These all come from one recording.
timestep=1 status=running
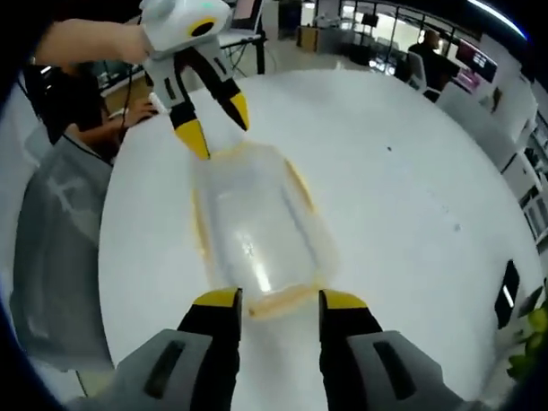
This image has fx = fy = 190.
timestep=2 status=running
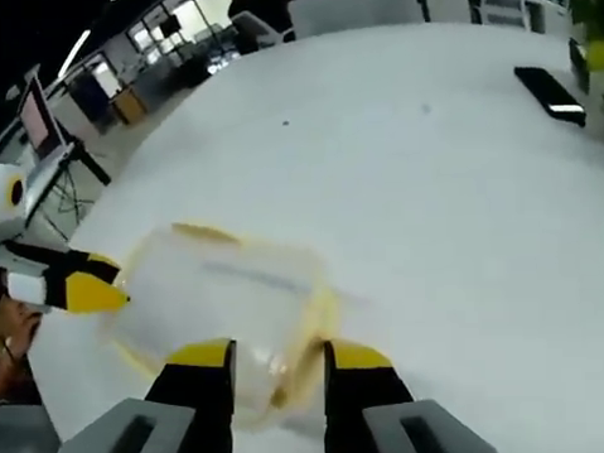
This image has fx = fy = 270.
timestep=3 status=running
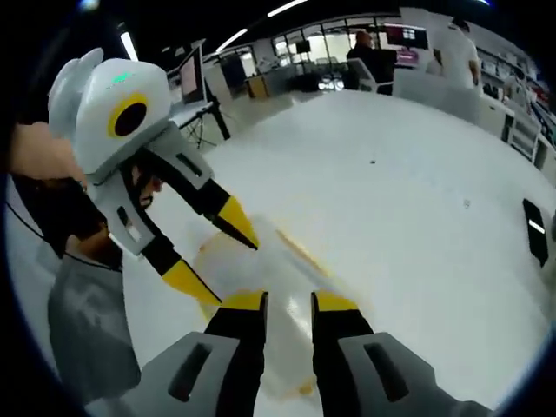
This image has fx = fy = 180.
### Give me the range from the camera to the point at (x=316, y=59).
roughly 3552 millimetres

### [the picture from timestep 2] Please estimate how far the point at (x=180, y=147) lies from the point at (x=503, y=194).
roughly 545 millimetres

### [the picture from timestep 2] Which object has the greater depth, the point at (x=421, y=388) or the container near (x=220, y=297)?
the container near (x=220, y=297)

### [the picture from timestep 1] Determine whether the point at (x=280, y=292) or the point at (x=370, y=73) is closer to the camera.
the point at (x=280, y=292)

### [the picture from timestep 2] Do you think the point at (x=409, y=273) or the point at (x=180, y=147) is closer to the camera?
the point at (x=409, y=273)

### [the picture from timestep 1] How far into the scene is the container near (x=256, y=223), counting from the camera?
roughly 244 millimetres

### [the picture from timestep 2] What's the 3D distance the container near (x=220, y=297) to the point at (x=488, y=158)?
roughly 312 millimetres

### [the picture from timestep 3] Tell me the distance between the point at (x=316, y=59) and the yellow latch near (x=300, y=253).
roughly 5265 millimetres

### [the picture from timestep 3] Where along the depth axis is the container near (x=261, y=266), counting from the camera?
roughly 243 millimetres

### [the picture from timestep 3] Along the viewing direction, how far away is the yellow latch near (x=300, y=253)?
roughly 242 millimetres

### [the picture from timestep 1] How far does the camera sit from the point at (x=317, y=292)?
roughly 194 millimetres

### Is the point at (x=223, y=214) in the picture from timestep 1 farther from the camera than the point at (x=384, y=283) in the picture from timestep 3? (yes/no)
yes

